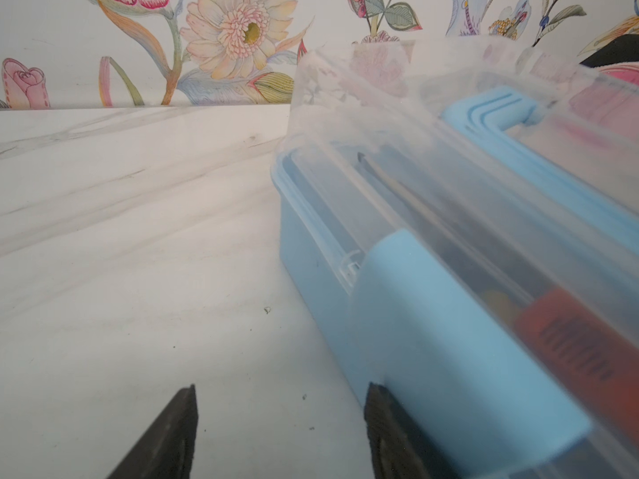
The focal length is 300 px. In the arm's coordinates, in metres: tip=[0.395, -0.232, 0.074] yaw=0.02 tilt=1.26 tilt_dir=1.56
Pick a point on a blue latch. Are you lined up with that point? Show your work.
Blue latch: at (438, 344)
Where the gripper would land if lowered straight down: (271, 457)
Offset right in the picture ~ 0.030 m
Offset up in the picture ~ -0.003 m
Picture right, in the arm's axes = (cos(yaw), sin(yaw)) = (cos(0.02), sin(0.02)) = (1.000, 0.020)
Picture up, in the arm's axes = (-sin(yaw), cos(yaw)) = (-0.020, 1.000)
Move = offset right * picture right + offset up * picture up = 0.030 * (1.000, 0.020) + (-0.003) * (-0.020, 1.000) = (0.030, -0.002) m
Target = tip + move = (0.395, -0.232) + (0.030, -0.002) = (0.425, -0.234) m
Length of the move = sqrt(0.030**2 + (-0.002)**2) = 0.030 m
Lined up (within 0.02 m)? 0.030 >= 0.02, so no
